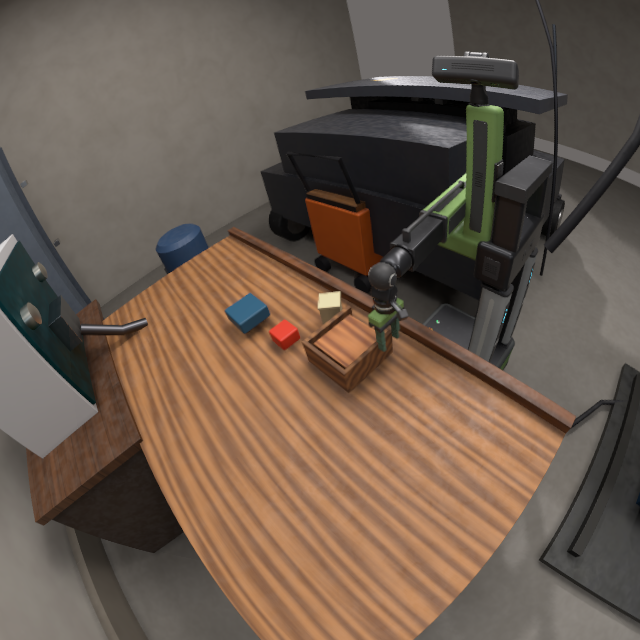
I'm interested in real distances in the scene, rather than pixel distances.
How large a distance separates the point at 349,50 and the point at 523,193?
16.458 ft

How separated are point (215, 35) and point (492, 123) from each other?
12.743ft

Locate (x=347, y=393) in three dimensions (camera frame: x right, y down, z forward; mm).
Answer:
(89, 237, 1009)

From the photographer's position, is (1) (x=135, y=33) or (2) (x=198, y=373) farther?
(1) (x=135, y=33)

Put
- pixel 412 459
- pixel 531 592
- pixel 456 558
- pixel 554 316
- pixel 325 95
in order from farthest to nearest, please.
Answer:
pixel 325 95 > pixel 554 316 > pixel 531 592 > pixel 412 459 > pixel 456 558

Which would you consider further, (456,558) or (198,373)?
(198,373)

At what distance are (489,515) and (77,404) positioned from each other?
1.50m

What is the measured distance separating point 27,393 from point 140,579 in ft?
4.35

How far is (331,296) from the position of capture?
117.4cm

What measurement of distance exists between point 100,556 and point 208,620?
821mm

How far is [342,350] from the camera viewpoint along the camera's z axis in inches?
40.01

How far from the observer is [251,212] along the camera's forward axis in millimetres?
4264

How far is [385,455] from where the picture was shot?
837 millimetres

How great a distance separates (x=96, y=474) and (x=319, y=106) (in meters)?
5.09

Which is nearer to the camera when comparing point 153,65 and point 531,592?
point 531,592

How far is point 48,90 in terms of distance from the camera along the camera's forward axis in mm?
1799

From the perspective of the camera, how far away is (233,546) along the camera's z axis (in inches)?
27.84

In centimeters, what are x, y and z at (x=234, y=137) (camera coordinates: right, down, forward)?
(-111.2, -237.3, 358.4)

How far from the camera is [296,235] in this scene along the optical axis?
336.3cm

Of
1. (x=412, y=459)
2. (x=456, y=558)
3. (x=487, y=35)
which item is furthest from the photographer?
(x=487, y=35)

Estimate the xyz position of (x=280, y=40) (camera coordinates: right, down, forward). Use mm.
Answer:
(-540, -3818, 3159)

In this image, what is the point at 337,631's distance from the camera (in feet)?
1.67

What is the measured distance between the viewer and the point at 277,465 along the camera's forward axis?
2.864 ft
